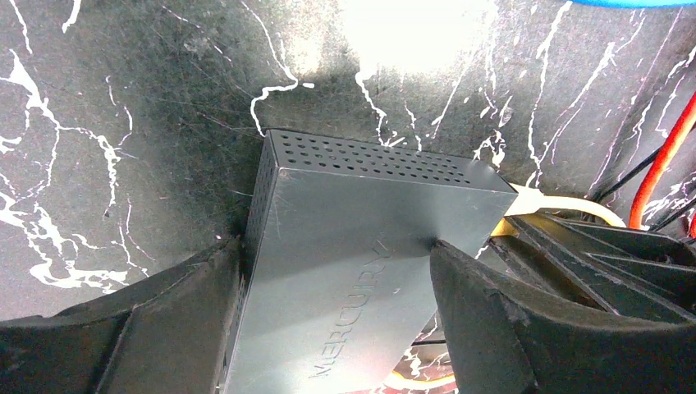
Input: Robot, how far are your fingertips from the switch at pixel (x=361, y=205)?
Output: Something like 0.032 m.
